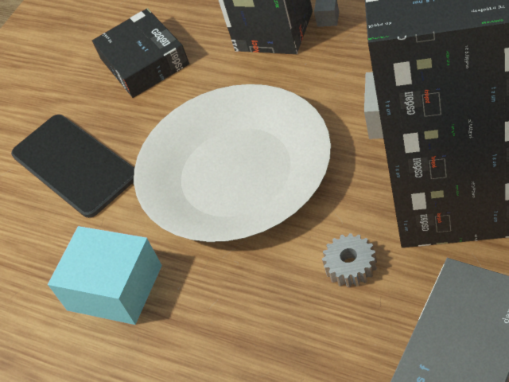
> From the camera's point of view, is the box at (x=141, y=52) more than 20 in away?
yes
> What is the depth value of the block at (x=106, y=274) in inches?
30.4
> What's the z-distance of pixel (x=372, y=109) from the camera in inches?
32.7
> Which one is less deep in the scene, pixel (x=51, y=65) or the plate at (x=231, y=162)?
plate at (x=231, y=162)
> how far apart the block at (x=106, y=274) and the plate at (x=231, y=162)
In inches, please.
6.9
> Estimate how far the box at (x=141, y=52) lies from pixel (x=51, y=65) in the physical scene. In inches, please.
5.1
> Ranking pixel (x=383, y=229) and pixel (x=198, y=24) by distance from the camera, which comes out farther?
pixel (x=198, y=24)
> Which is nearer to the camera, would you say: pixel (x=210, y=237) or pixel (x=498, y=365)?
pixel (x=498, y=365)
